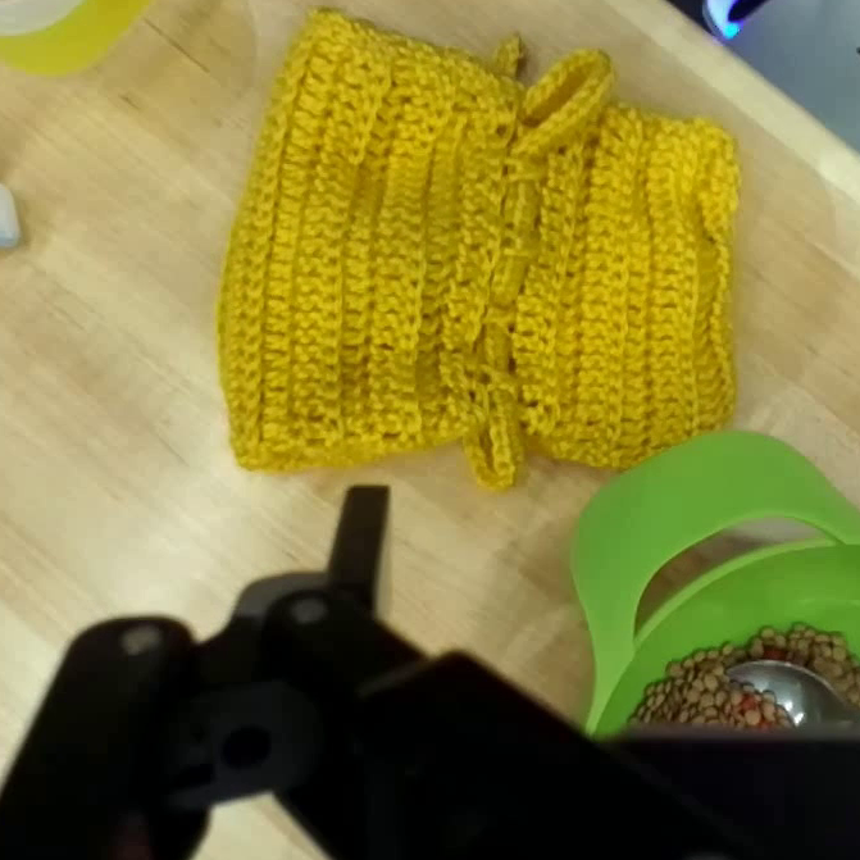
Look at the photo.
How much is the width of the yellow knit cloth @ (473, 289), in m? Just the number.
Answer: 0.189
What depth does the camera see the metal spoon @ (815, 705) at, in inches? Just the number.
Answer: 14.2
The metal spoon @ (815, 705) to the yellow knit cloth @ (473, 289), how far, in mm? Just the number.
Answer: 205
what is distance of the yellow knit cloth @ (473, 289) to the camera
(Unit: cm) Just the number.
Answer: 34.9
